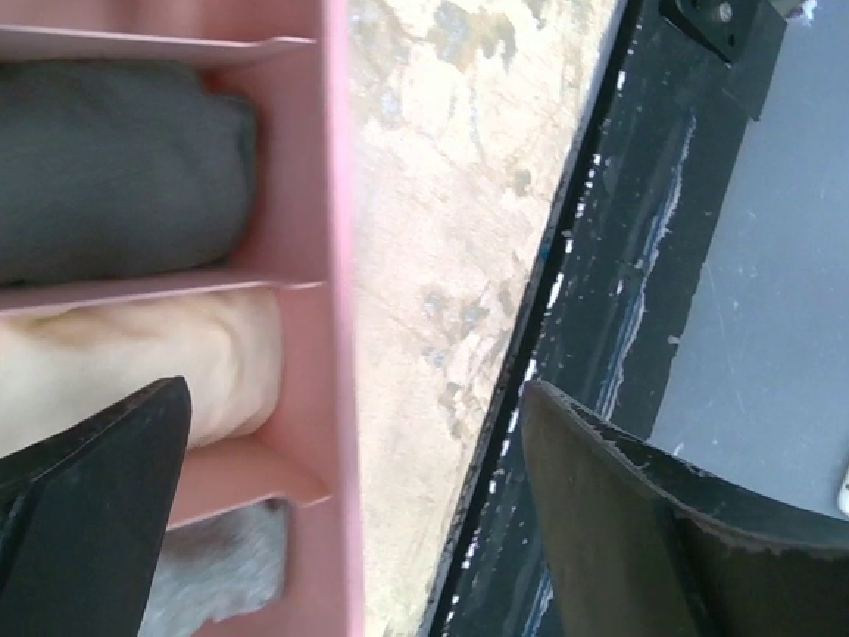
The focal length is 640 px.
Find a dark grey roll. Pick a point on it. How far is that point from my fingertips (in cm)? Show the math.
Where the fingertips would meet: at (353, 392), depth ≈ 14.8 cm
Dark grey roll: at (44, 172), depth ≈ 14.0 cm
Ahead = object depth - fingertip depth = 14.0 - 14.8 = -0.8 cm
Right of the fingertips ≈ -6.8 cm
Down from the fingertips ≈ -5.0 cm
Distance = sqrt(ahead^2 + right^2 + down^2) = sqrt((-0.8)^2 + (-6.8)^2 + (-5.0)^2) = 8.5 cm
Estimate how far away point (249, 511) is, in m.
0.18
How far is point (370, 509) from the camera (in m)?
0.28
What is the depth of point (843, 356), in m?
0.50
